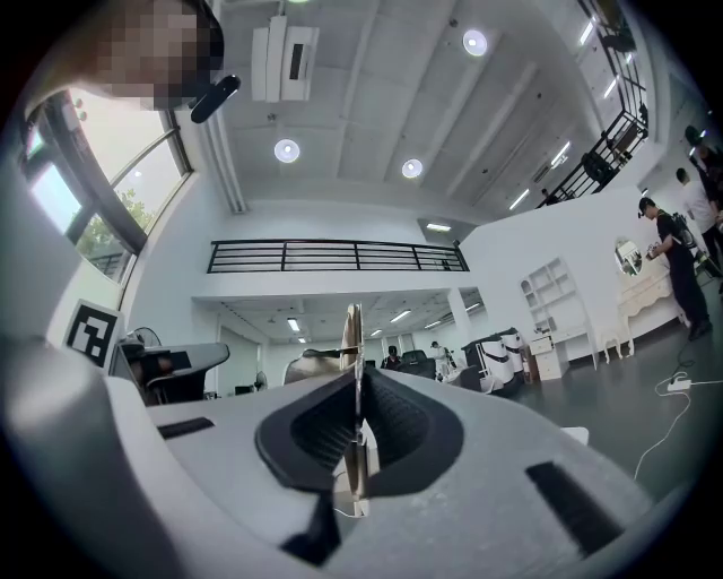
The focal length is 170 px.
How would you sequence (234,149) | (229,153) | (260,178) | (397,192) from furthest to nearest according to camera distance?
(397,192) → (260,178) → (234,149) → (229,153)

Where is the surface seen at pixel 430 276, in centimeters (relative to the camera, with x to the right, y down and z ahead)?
(153.4, -16.0, 366.4)

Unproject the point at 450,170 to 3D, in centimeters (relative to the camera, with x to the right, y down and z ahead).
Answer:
(284.6, -369.9, 457.2)

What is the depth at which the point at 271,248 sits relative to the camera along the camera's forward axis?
316.2 centimetres

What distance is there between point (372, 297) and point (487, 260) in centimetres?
294.6

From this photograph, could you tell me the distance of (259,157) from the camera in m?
3.43

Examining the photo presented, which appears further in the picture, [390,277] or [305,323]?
[305,323]

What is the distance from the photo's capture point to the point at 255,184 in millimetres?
3745

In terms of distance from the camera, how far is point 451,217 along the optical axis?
5088mm

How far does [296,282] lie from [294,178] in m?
3.31

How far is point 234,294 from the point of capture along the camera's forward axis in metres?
2.48

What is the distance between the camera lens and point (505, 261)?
3.06m

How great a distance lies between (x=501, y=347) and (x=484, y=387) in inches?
36.60

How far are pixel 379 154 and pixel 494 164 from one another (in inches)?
157.41

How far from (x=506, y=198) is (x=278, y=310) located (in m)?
9.20

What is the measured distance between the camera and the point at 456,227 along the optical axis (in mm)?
5854

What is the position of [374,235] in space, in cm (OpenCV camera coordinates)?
(28.8, -118.7, 411.0)

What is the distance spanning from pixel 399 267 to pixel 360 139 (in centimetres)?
351.2

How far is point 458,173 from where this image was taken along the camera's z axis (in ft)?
15.38

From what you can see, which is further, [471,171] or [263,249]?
[471,171]

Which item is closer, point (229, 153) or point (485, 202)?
point (229, 153)

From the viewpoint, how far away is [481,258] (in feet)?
12.07

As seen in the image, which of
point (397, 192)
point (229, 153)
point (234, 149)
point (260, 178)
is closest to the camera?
point (229, 153)
